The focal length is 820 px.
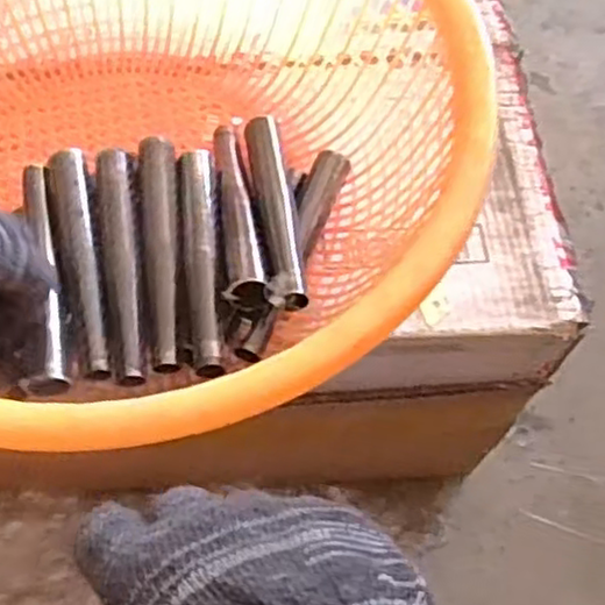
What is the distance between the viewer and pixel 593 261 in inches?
33.08

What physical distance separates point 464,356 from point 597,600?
0.328 meters

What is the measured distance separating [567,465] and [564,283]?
1.003 ft

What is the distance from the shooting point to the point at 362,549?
9.25 inches

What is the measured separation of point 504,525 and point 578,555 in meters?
0.065

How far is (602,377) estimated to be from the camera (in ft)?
2.619

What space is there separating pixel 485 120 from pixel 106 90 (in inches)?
11.12

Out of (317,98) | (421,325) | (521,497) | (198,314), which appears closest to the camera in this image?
(198,314)

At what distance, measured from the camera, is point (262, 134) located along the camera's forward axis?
0.531m

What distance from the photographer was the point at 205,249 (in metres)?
0.466

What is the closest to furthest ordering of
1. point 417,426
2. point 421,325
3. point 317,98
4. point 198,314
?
1. point 198,314
2. point 421,325
3. point 317,98
4. point 417,426

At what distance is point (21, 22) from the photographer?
1.850 feet

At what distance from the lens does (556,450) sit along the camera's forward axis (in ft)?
2.554

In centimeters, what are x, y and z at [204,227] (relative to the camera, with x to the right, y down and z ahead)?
(-5.8, -4.4, 47.4)

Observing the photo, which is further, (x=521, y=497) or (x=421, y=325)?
(x=521, y=497)

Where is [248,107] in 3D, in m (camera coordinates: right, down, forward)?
(-0.039, -0.137, 0.574)

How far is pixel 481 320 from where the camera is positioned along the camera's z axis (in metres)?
0.507

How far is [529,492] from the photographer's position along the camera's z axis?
763 mm

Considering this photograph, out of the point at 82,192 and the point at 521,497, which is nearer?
the point at 82,192

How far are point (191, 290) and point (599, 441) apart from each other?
48.3 cm

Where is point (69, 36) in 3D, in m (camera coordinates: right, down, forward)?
(-0.171, -0.194, 0.582)

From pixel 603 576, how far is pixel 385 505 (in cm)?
19.0

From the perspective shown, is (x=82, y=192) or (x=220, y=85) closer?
(x=82, y=192)
